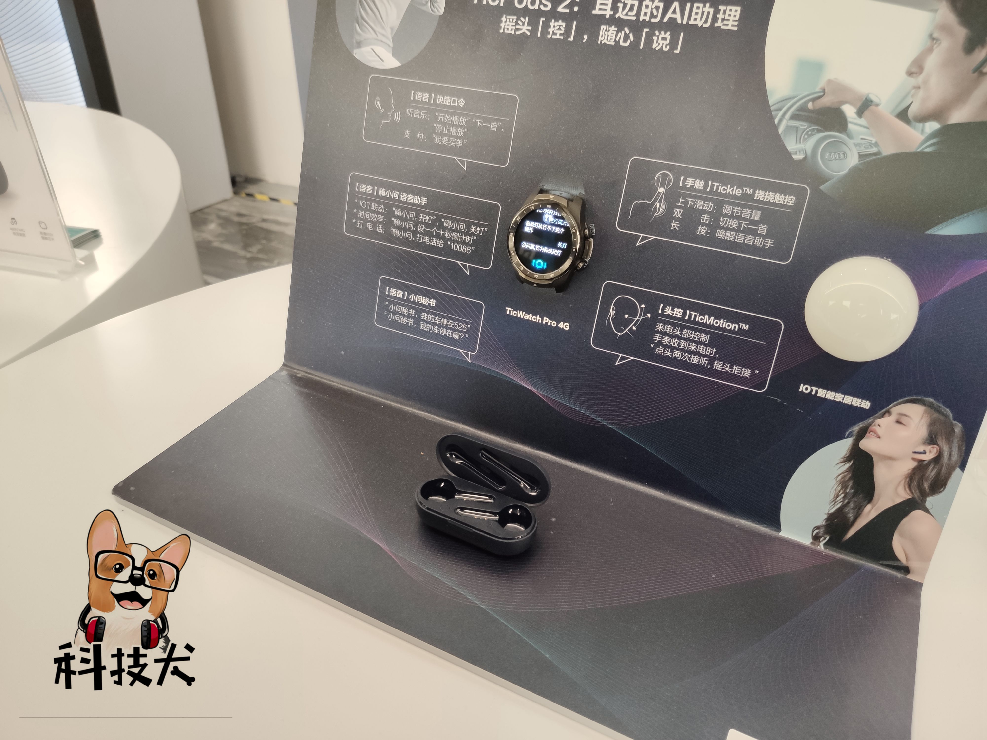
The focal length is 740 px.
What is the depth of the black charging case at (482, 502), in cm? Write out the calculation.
Endpoints: (417, 488), (534, 537)
Actual size: about 6.8 cm
Size in pixels = sqrt((534 - 417)^2 + (537 - 488)^2) = 127 px
Distance from the camera = focal length * actual size / size in pixels = 740 * 6.8 / 127 = 39.6 cm
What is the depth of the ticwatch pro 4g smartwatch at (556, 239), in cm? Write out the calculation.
Endpoints: (555, 191), (556, 291)
Actual size: about 5.8 cm
Size in pixels = sqrt((556 - 555)^2 + (291 - 191)^2) = 100 px
Distance from the camera = focal length * actual size / size in pixels = 740 * 5.8 / 100 = 42.9 cm
